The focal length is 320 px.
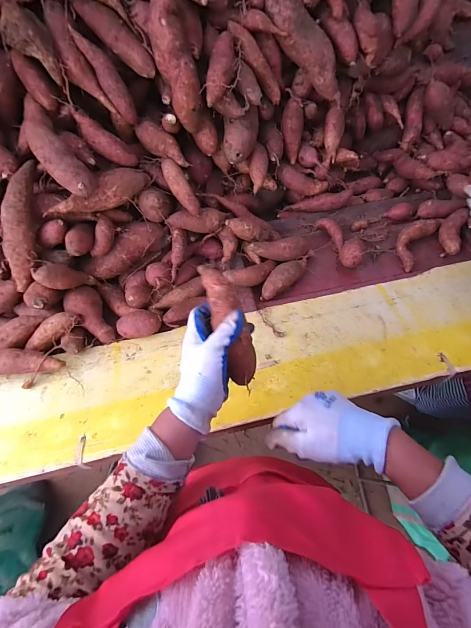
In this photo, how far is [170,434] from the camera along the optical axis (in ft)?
1.120

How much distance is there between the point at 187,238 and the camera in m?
0.682

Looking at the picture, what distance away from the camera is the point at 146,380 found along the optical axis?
592mm

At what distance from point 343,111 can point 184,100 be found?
39.5cm

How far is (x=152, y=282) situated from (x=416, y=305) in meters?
0.530

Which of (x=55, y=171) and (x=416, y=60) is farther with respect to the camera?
(x=416, y=60)

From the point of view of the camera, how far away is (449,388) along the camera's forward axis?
1040 millimetres

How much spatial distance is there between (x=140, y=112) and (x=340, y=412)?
682 millimetres

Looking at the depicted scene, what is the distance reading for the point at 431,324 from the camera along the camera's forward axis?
607 millimetres

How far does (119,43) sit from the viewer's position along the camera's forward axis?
0.549m

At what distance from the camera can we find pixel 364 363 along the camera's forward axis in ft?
1.875

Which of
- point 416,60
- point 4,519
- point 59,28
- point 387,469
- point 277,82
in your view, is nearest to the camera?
point 387,469

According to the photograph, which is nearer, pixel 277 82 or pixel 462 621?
pixel 462 621

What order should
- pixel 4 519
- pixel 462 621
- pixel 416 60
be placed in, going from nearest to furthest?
pixel 462 621, pixel 416 60, pixel 4 519

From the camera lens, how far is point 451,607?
20.1 cm

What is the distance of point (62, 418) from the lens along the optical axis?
56.0cm

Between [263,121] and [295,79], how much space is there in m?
0.125

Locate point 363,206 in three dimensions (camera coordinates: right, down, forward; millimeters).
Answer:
(332, -279, 805)

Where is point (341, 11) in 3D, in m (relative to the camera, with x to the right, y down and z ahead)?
(0.216, -0.614, 0.616)

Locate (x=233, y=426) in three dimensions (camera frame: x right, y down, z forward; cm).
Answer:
(-0.2, 18.3, 53.8)

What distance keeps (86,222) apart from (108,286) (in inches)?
5.22

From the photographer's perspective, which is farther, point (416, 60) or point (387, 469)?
point (416, 60)

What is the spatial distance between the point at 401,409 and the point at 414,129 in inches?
39.21
